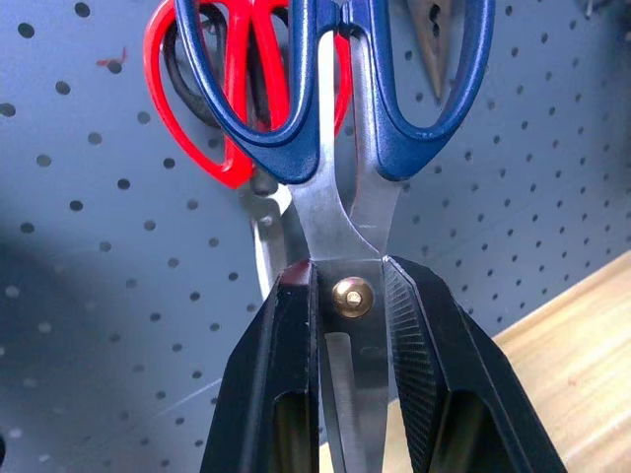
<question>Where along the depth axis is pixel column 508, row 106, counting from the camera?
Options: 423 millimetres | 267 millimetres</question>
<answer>267 millimetres</answer>
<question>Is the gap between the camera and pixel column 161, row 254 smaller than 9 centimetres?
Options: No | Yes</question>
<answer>No</answer>
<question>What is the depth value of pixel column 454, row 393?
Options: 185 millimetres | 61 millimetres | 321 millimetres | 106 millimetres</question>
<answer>61 millimetres</answer>
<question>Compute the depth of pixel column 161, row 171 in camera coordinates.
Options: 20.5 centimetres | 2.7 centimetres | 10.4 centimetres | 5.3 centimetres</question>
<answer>20.5 centimetres</answer>
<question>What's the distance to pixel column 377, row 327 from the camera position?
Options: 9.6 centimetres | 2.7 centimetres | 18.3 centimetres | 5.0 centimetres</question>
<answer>9.6 centimetres</answer>
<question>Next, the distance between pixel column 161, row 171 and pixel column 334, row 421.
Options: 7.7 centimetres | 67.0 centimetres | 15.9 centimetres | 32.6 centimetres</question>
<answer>15.9 centimetres</answer>
